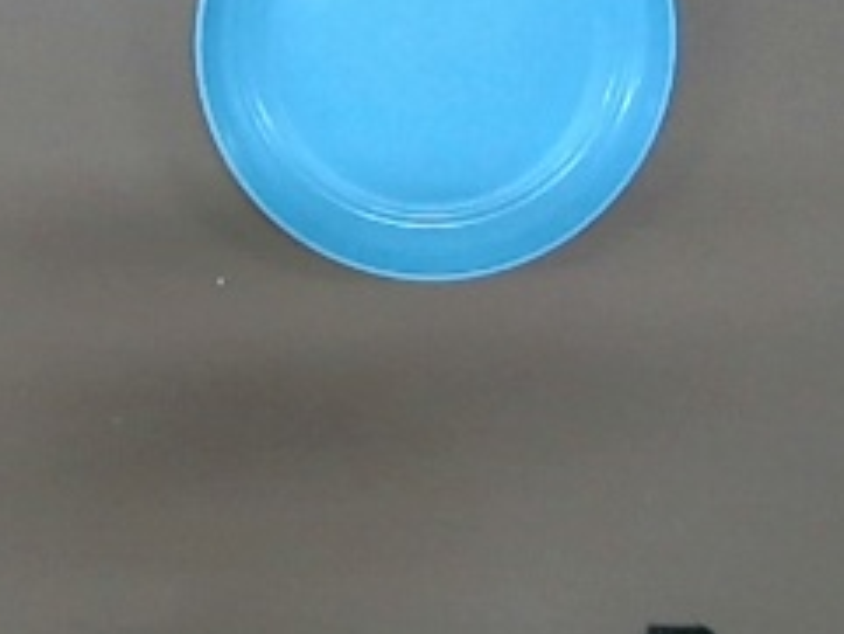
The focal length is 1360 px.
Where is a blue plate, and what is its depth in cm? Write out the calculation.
Pixel: (436, 5)
Endpoints: (197, 42), (674, 42)
Size in pixels = 674 − 197 = 477 px
Physical size ≈ 19.6 cm
Distance = focal length × physical size / size in pixels = 1360 × 19.6 / 477 = 55.9 cm
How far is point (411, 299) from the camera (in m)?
0.603
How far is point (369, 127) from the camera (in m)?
0.582
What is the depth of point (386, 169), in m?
0.585
